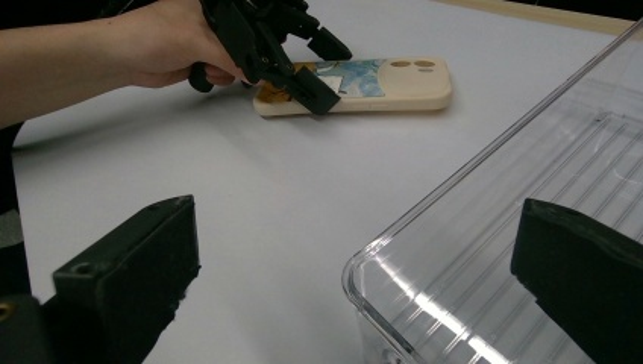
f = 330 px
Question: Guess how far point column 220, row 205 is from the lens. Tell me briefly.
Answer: 235 mm or so.

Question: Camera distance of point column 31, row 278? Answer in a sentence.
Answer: I'd estimate 218 mm.

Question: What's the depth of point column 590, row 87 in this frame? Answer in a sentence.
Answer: Point column 590, row 87 sits about 247 mm away.

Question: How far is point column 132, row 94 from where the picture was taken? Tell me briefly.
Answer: Roughly 376 mm.

